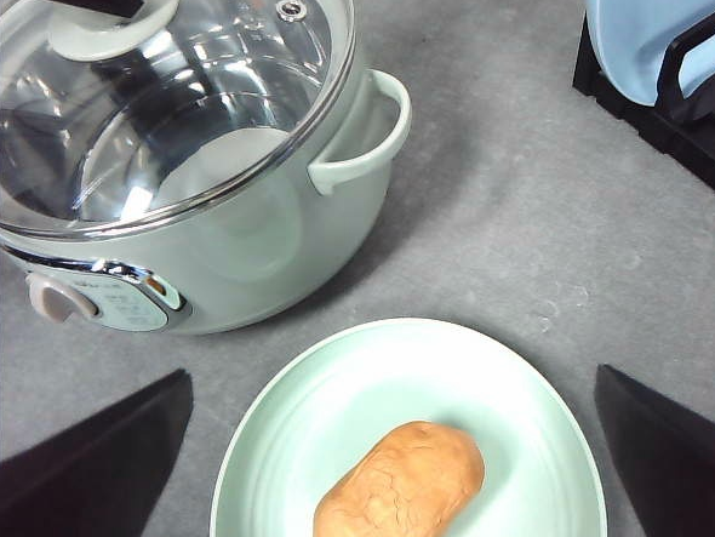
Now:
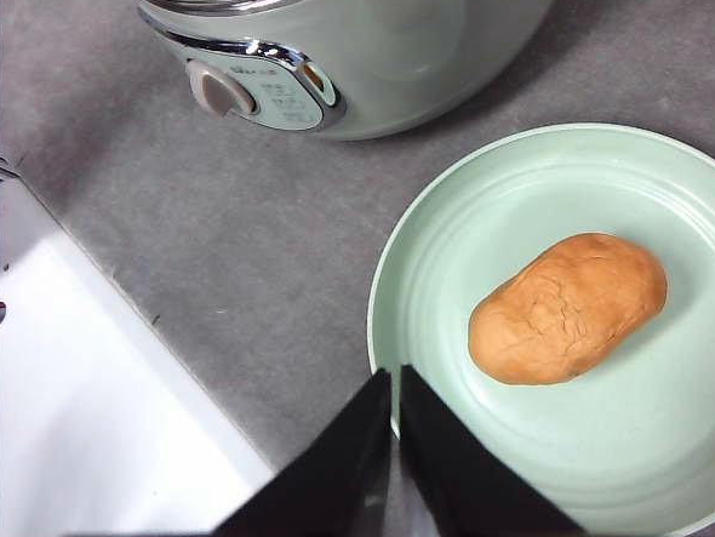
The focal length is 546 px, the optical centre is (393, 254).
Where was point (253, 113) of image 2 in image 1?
[96, 316]
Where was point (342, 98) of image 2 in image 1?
[187, 302]
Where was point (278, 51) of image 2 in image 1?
[123, 269]
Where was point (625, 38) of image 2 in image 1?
[437, 243]
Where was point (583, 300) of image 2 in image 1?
[412, 489]
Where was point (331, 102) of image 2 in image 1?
[176, 306]
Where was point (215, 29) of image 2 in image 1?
[61, 250]
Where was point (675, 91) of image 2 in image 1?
[478, 287]
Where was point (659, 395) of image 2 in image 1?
out of view
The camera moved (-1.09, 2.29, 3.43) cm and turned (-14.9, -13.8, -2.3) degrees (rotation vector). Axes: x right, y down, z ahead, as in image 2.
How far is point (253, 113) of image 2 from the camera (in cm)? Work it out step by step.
Match in image 1: (96, 316)
Lens distortion: small
Without the rotation = (96, 316) rotated by (14.9, 13.8, 2.3) degrees = (249, 165)
Shift in y = 165 − 113 = 52 px
Pixels from centre = 165 − 254 = -89 px
Depth = (focal length × move down − pixels from centre × move ahead) / shift = (546 × 2.29 − (-89) × 3.43) / 52 = (1250.34 − (-305.27)) / 52 = 1555.61 / 52 = 29.9 cm
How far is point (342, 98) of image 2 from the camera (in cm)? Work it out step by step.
Match in image 1: (187, 302)
Lens distortion: small
Without the rotation = (187, 302) rotated by (14.9, 13.8, 2.3) degrees = (327, 154)
Shift in y = 154 − 98 = 56 px
Pixels from centre = 154 − 254 = -100 px
Depth = (focal length × move down − pixels from centre × move ahead) / shift = (546 × 2.29 − (-100) × 3.43) / 56 = (1250.34 − (-343)) / 56 = 1593.34 / 56 = 28.5 cm
